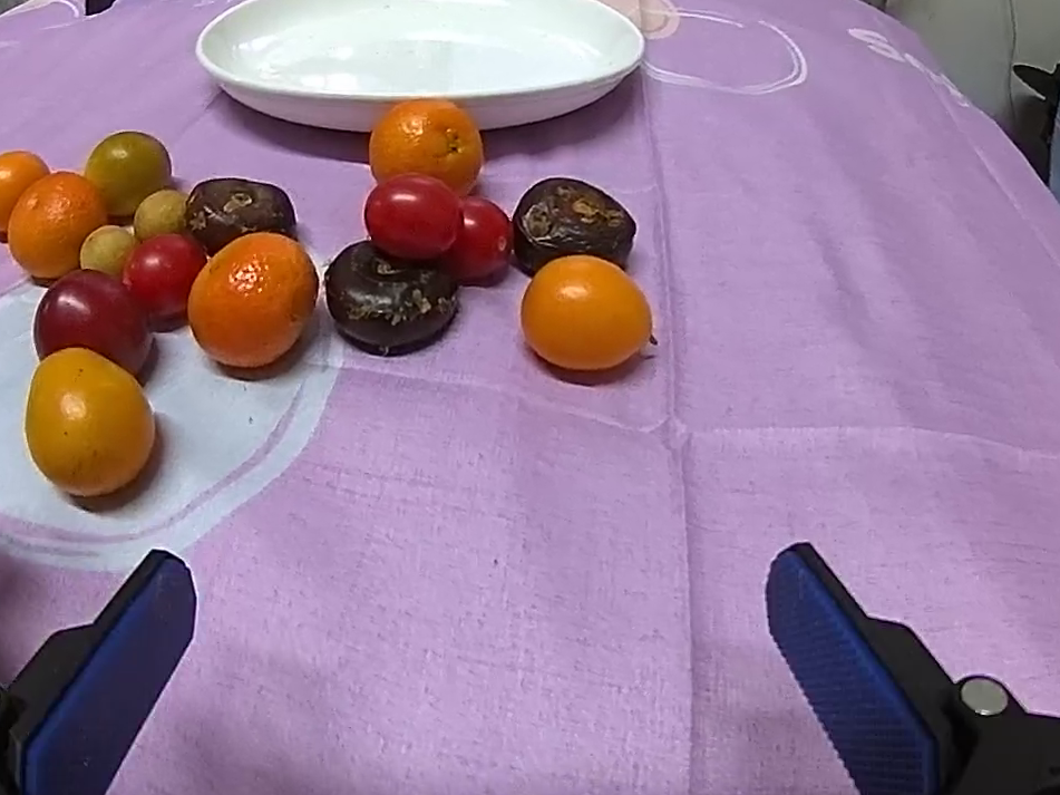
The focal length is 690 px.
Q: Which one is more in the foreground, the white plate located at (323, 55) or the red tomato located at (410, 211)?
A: the red tomato
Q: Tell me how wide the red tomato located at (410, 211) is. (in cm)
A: around 3.0 centimetres
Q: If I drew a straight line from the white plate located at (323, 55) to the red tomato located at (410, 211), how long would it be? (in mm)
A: around 240 millimetres
